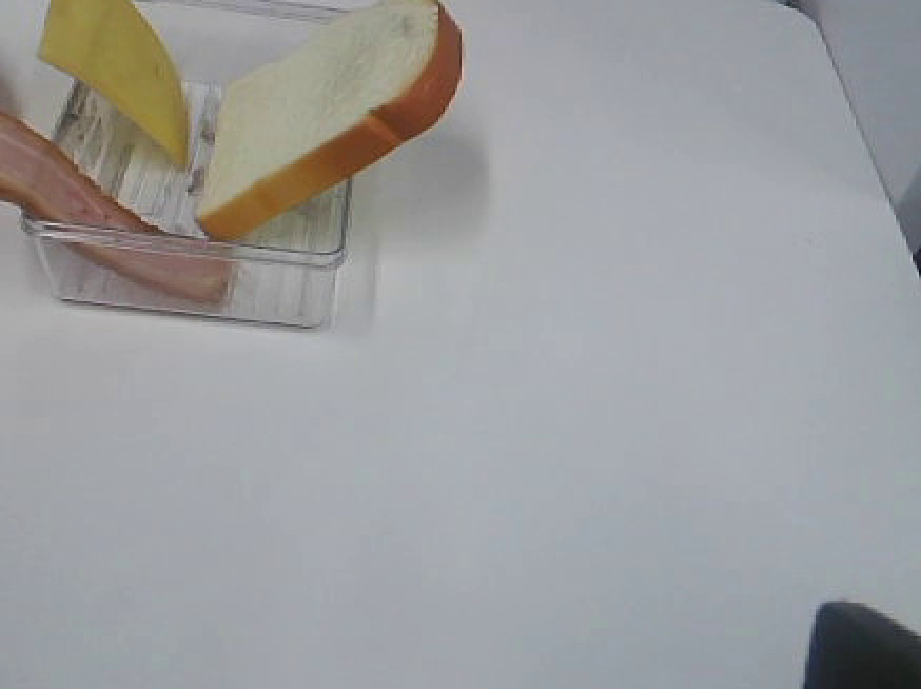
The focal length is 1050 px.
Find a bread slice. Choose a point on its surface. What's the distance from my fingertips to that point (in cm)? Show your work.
Where the fingertips would meet: pixel (389, 670), depth: about 12.0 cm
Bread slice: pixel (319, 112), depth: about 45.4 cm
Forward = object depth - fingertip depth = 45.4 - 12.0 = 33.4 cm
Right of the fingertips: about -2.9 cm
Down from the fingertips: about -15.3 cm
Distance = sqrt(forward^2 + right^2 + down^2) = sqrt(33.4^2 + (-2.9)^2 + (-15.3)^2) = 36.9 cm
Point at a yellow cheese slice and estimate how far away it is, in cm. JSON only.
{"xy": [100, 38], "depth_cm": 49.1}
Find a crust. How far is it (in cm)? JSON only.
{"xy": [399, 119], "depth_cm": 42.8}
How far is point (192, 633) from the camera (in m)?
0.366
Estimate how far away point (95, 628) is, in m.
0.364
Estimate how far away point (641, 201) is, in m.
0.531
